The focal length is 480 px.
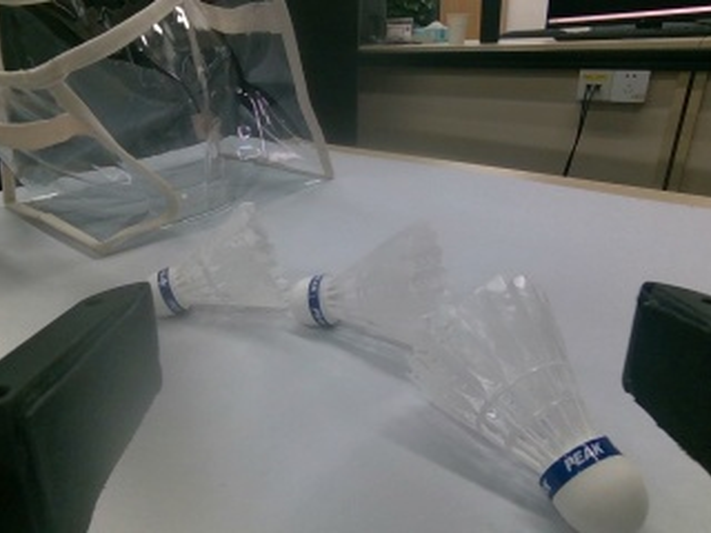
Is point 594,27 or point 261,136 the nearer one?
point 261,136

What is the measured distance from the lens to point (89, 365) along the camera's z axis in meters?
0.06

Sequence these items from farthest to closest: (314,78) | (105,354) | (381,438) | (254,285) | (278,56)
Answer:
(314,78) > (278,56) > (254,285) > (381,438) > (105,354)

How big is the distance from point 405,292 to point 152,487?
12.1cm

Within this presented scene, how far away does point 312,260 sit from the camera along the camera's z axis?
0.33 m

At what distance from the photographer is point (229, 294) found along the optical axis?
0.853ft

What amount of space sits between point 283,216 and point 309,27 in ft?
3.06

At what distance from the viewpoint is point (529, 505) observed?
0.16 m

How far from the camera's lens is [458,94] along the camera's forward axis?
1628 mm

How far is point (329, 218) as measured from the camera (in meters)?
0.40

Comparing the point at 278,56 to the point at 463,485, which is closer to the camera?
the point at 463,485

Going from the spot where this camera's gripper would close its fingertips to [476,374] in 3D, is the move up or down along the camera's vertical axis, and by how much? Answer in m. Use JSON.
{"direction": "down", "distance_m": 0.030}

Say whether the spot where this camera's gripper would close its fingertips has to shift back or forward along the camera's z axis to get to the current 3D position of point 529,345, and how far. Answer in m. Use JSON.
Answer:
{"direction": "forward", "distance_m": 0.049}

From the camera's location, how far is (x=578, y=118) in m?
1.43

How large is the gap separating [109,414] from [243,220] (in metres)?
0.20

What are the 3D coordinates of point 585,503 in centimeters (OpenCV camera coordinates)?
(6.5, 6.7, 13.6)

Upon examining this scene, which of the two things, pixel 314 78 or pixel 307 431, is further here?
pixel 314 78

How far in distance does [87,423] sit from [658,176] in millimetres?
1614

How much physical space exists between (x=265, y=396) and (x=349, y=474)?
0.06 m

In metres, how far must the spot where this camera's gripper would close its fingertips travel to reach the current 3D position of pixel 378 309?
0.11

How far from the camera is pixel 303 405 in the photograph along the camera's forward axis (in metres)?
0.20

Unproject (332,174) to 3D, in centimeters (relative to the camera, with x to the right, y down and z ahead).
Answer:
(-2.4, -9.5, 49.9)

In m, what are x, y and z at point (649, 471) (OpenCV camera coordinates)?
(0.101, 0.071, 0.167)

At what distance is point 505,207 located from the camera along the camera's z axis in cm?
40.3

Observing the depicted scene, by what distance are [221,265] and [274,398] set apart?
84 millimetres

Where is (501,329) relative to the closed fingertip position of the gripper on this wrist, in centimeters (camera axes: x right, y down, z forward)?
(4.2, 1.5, 5.1)

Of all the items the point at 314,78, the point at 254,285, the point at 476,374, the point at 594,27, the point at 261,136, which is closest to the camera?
the point at 476,374
